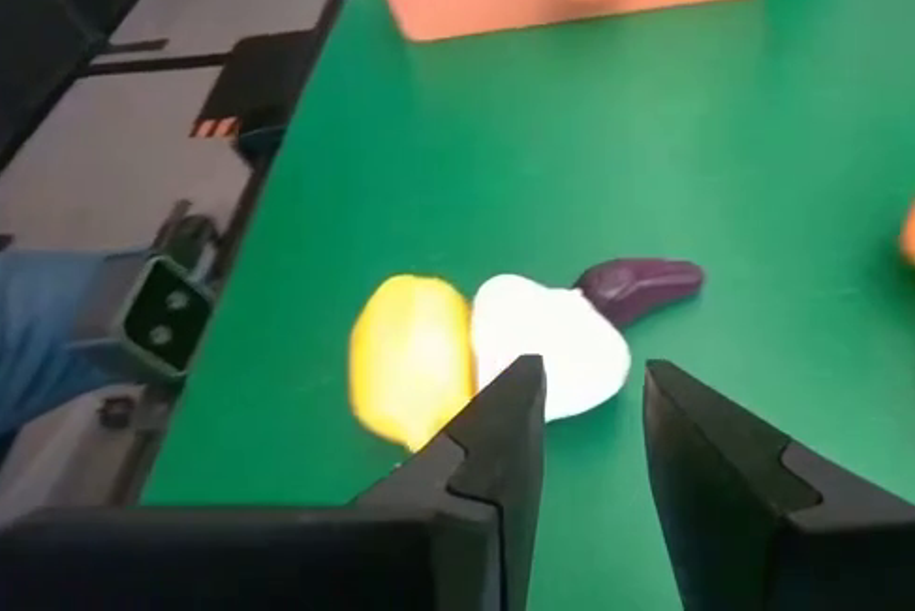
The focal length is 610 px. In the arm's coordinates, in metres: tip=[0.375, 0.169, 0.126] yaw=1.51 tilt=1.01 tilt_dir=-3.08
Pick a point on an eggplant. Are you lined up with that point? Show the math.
Eggplant: at (643, 282)
Spot straight below the gripper: (644, 543)
Gap right in the picture ≈ 0.010 m
Gap up in the picture ≈ 0.097 m
Picture right, in the arm's axes = (cos(yaw), sin(yaw)) = (cos(1.51), sin(1.51)) = (0.061, 0.998)
Picture up, in the arm's axes = (-sin(yaw), cos(yaw)) = (-0.998, 0.061)
Move = gap right * picture right + gap up * picture up = 0.010 * (0.061, 0.998) + 0.097 * (-0.998, 0.061) = (-0.096, 0.016) m
New position = tip + move = (0.375, 0.169) + (-0.096, 0.016) = (0.279, 0.185) m
Length of the move = sqrt((-0.096)^2 + 0.016^2) = 0.097 m
Lined up (within 0.02 m)? 0.097 >= 0.02, so no
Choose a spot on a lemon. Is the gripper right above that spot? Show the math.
Lemon: at (408, 358)
Spot straight below the gripper: (644, 543)
Gap right in the picture ≈ -0.073 m
Gap up in the picture ≈ 0.054 m
Picture right, in the arm's axes = (cos(yaw), sin(yaw)) = (cos(1.51), sin(1.51)) = (0.061, 0.998)
Picture up, in the arm's axes = (-sin(yaw), cos(yaw)) = (-0.998, 0.061)
Move = gap right * picture right + gap up * picture up = -0.073 * (0.061, 0.998) + 0.054 * (-0.998, 0.061) = (-0.058, -0.070) m
New position = tip + move = (0.375, 0.169) + (-0.058, -0.070) = (0.317, 0.099) m
Length of the move = sqrt((-0.058)^2 + (-0.070)^2) = 0.091 m
Lined up (within 0.02 m)? 0.091 >= 0.02, so no
